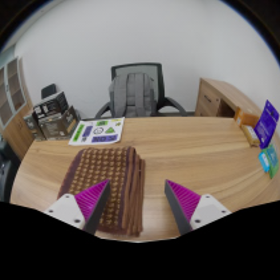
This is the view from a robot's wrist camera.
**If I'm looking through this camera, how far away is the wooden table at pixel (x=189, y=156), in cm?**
29.3 cm

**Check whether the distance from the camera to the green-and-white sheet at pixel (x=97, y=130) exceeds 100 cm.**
Nope

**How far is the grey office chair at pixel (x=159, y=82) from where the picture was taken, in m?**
0.824 m

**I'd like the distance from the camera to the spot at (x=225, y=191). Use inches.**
7.9 in

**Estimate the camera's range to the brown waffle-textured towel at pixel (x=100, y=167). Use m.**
0.247 m

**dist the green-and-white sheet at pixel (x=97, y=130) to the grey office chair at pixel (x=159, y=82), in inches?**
26.3 in

